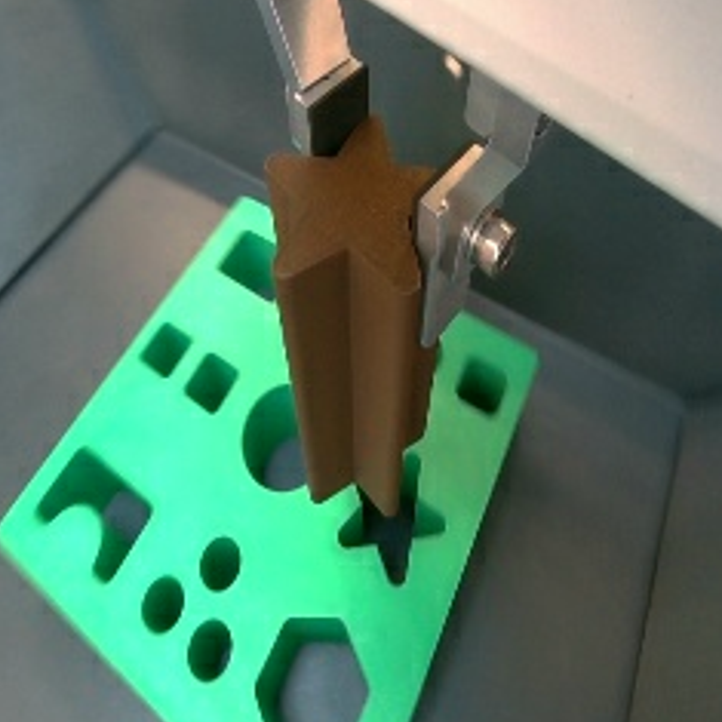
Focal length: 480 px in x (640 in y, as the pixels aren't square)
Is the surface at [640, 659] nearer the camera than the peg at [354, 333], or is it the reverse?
the peg at [354, 333]
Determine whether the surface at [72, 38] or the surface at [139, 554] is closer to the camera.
the surface at [139, 554]
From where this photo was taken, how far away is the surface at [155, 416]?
0.285 m
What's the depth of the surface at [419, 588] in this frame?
0.239 m
